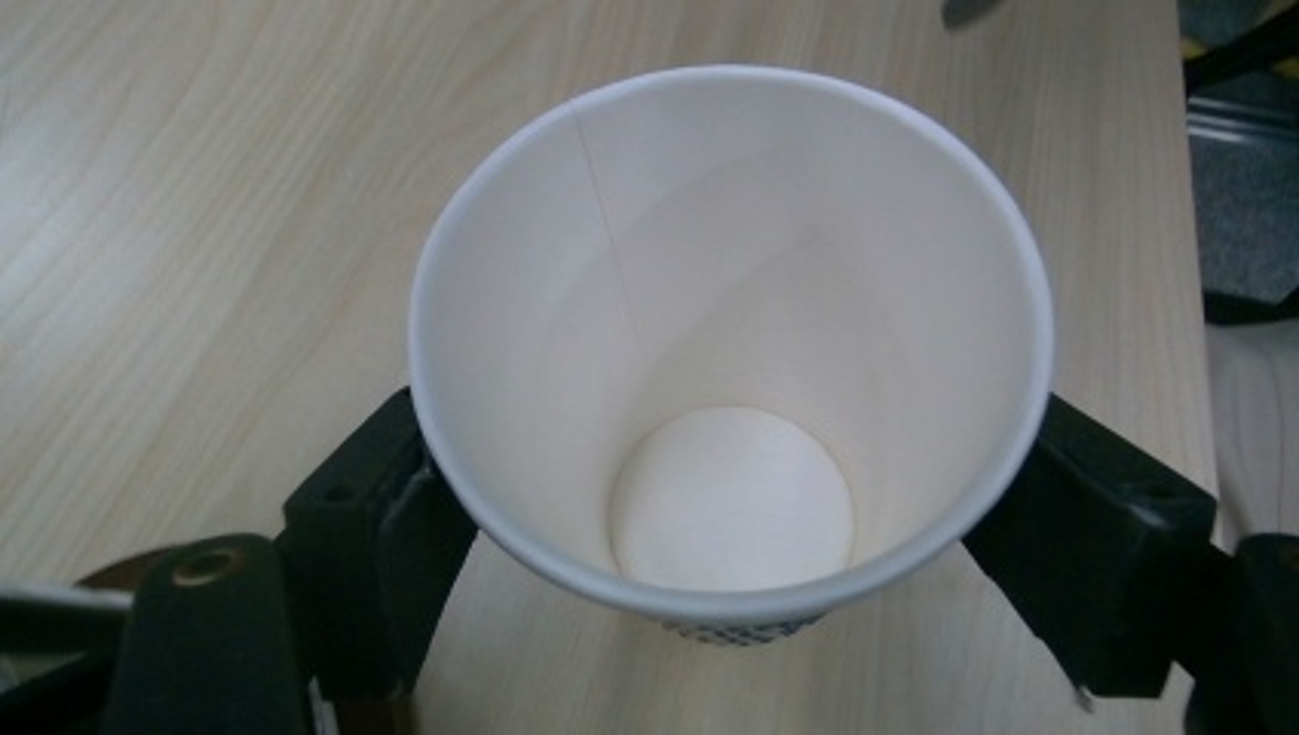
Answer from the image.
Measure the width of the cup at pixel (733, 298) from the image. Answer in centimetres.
Close to 6.8 cm.
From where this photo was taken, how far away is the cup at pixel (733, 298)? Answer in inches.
4.7 in or so.
